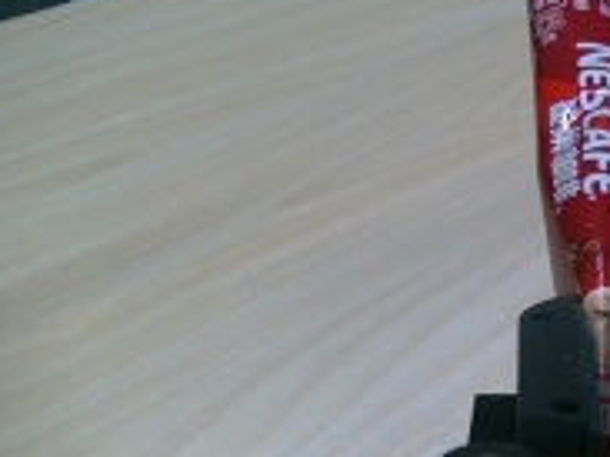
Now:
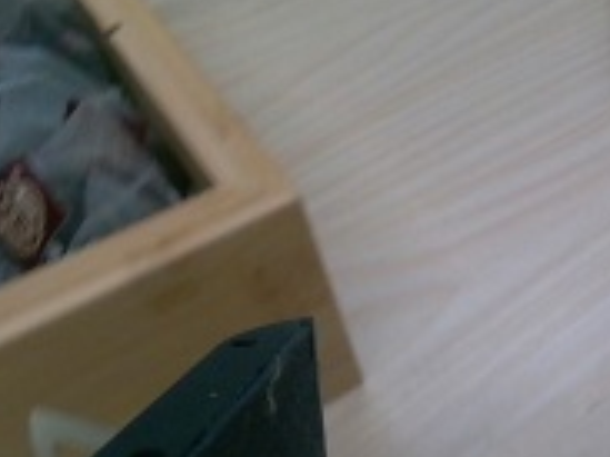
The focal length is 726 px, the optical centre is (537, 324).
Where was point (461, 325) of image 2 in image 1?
out of view
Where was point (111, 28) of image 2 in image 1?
out of view
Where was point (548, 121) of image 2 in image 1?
out of view
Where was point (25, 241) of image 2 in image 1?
out of view
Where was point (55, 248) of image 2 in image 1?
out of view
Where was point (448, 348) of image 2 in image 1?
out of view
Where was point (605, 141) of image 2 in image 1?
out of view
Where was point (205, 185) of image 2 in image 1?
out of view
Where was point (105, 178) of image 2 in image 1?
out of view
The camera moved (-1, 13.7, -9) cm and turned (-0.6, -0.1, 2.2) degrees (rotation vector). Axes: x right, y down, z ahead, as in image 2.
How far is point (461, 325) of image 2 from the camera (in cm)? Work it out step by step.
Match in image 1: out of view, so can't triangulate
Estimated depth ≈ 21.6 cm
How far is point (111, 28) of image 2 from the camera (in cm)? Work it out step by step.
Match in image 1: out of view, so can't triangulate
Estimated depth ≈ 17.7 cm
